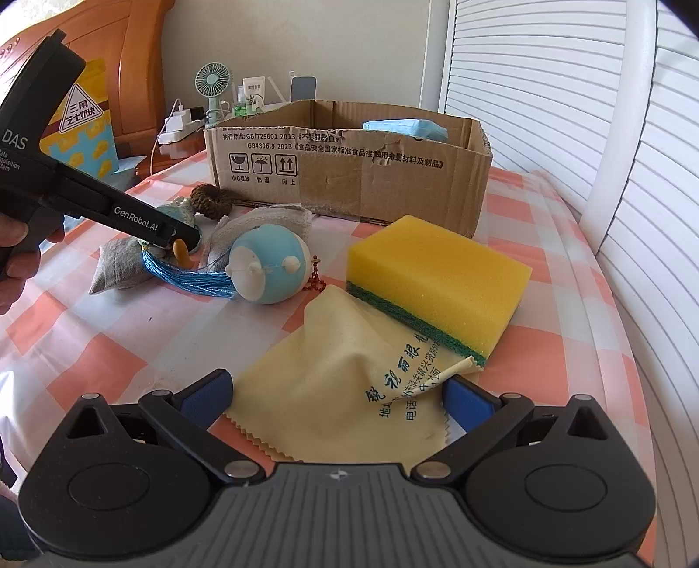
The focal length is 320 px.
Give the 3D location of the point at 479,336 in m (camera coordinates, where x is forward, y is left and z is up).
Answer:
(0.154, -0.071, -0.019)

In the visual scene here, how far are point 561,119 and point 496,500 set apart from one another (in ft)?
1.849

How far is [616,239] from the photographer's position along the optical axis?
0.894 feet

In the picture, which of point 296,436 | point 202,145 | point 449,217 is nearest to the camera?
point 296,436

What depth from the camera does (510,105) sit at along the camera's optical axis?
1.674 feet

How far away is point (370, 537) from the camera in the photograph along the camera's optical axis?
0.040 metres

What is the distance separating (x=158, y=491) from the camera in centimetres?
4.5

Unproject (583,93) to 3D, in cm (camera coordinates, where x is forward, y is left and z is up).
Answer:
(30.4, -35.7, 30.3)

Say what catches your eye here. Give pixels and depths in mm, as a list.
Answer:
- pale yellow cloth [332,376]: 139 mm

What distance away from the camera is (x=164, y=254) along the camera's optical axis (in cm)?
20.2

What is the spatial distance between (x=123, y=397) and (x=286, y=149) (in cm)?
22.0

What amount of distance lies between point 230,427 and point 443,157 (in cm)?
22.1

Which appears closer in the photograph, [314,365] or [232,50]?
[314,365]

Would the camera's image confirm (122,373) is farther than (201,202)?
No

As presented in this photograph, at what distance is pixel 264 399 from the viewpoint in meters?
0.141

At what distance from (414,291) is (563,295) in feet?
0.442

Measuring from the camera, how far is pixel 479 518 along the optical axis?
0.136ft

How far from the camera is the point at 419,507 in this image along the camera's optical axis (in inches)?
1.83
